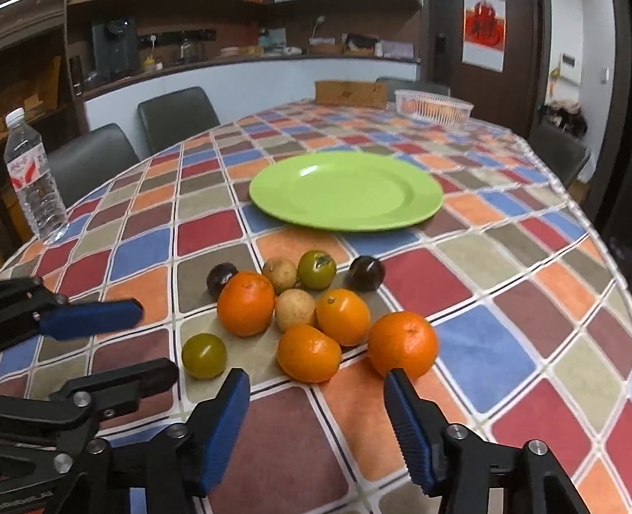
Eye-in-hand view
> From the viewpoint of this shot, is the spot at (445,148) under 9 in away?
Nope
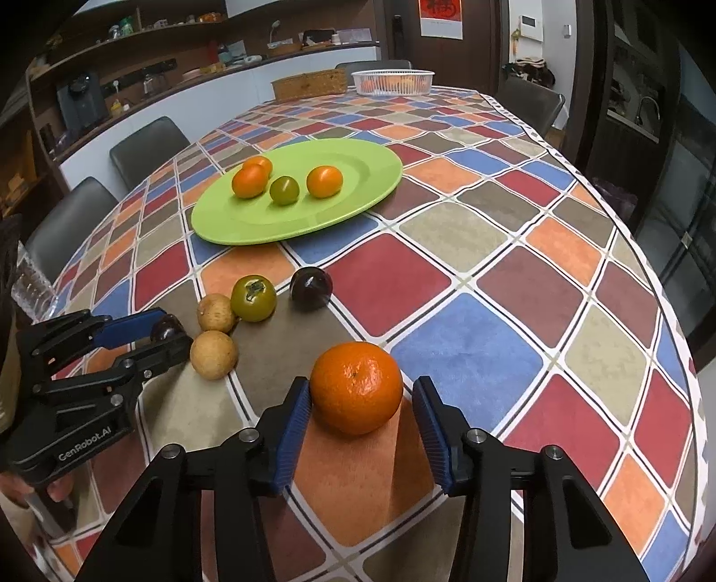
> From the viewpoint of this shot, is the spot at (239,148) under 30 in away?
Yep
